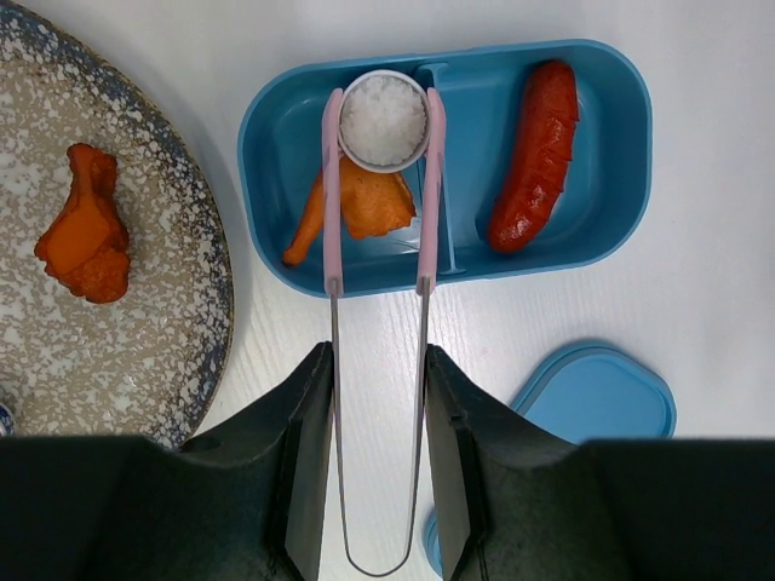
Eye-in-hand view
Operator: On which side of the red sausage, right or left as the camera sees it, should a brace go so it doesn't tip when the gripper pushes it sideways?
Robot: right
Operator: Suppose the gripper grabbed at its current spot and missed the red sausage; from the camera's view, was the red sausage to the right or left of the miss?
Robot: right
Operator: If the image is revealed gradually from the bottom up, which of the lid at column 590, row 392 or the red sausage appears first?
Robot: the lid
